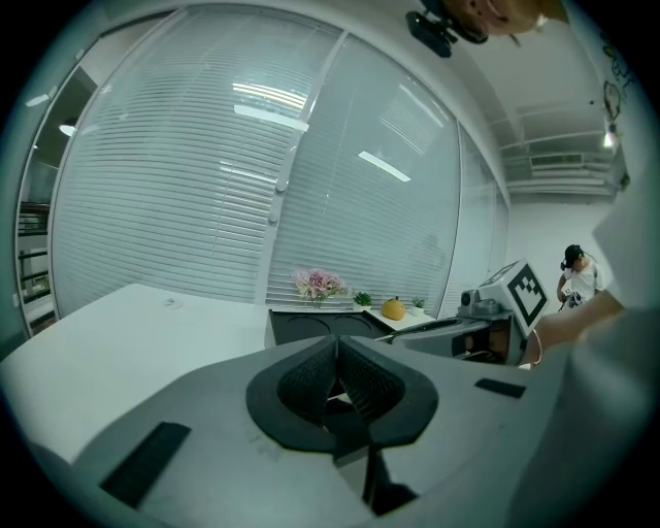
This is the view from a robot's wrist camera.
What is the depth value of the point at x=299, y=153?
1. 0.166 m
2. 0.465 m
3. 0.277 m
2.
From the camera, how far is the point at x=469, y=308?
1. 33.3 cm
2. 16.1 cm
2.
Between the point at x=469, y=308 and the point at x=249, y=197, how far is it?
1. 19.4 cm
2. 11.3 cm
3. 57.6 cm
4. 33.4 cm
3.
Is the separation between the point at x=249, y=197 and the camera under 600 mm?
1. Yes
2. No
1.
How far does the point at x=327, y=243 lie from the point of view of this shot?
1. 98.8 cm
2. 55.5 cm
2.
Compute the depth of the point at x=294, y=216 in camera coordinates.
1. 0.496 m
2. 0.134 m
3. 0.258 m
1.
